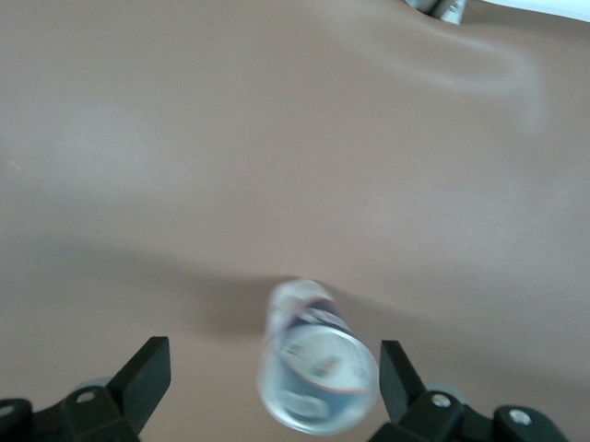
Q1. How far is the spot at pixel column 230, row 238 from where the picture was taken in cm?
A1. 44.7 centimeters

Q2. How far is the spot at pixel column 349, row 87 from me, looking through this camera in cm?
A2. 44.8 centimeters

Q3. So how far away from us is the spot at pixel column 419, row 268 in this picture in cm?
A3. 46.0 centimeters

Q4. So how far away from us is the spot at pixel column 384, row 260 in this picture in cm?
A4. 45.8 centimeters

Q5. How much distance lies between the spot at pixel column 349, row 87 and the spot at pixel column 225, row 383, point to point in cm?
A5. 40.7 centimeters

